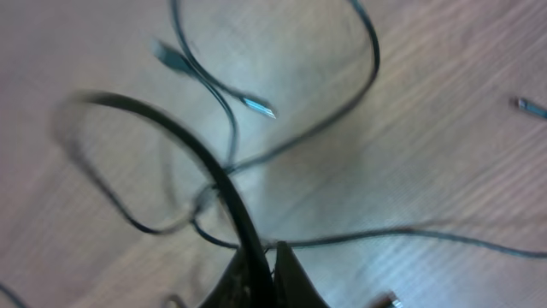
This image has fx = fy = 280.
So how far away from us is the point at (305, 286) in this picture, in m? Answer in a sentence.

In camera coordinates, the point at (305, 286) has a depth of 0.063m.

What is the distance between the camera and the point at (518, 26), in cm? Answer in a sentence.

In camera coordinates, the point at (518, 26) has a depth of 24.4cm.

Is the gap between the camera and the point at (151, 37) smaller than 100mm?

No.

